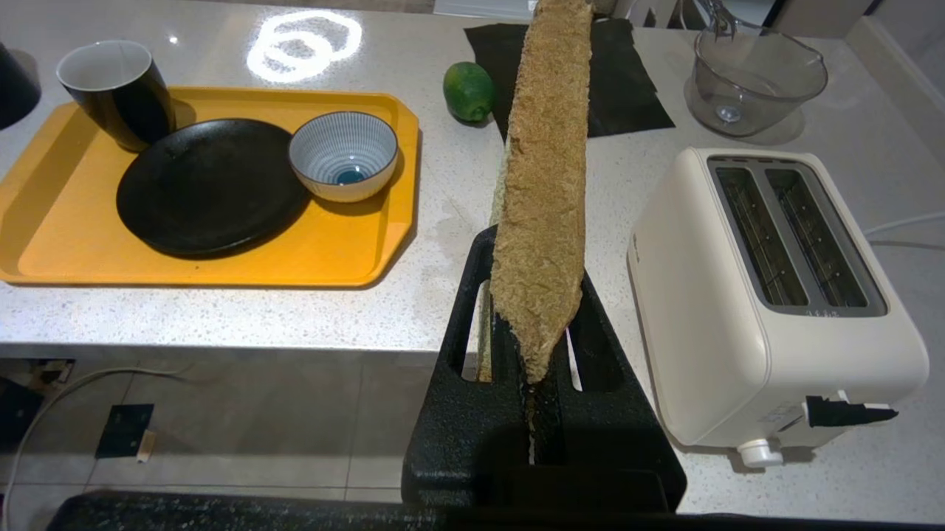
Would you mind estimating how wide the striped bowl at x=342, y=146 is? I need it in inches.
4.4 in
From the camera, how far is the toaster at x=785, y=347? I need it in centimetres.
29.6 cm
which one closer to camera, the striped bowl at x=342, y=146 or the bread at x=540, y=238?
the bread
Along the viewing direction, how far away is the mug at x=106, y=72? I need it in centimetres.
53.4 cm
